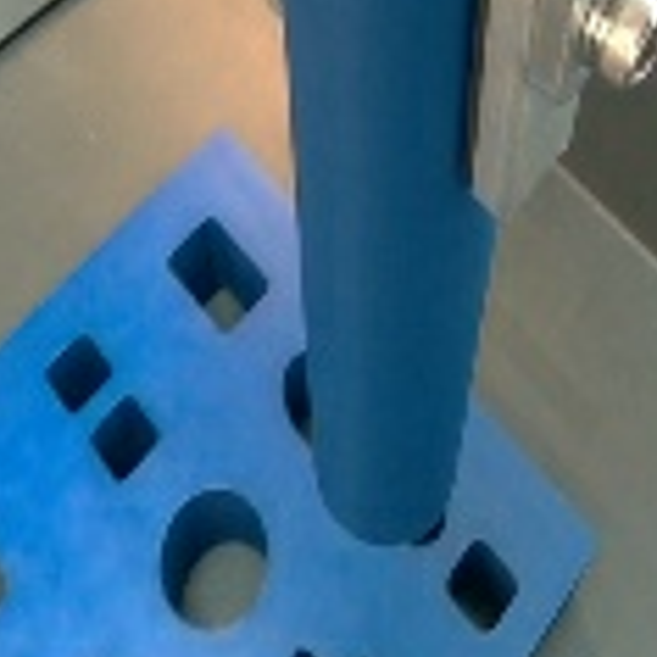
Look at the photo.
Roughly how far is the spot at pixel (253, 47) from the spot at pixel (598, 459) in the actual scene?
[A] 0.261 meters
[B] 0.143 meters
A
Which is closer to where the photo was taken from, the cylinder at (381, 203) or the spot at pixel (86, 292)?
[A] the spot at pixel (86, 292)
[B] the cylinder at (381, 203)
B
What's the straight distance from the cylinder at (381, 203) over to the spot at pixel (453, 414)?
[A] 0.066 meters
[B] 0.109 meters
A
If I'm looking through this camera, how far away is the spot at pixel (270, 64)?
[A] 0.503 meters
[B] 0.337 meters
A
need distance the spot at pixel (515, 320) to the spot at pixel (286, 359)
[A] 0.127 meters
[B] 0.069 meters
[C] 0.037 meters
A
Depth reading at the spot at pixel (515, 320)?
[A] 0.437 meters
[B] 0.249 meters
A
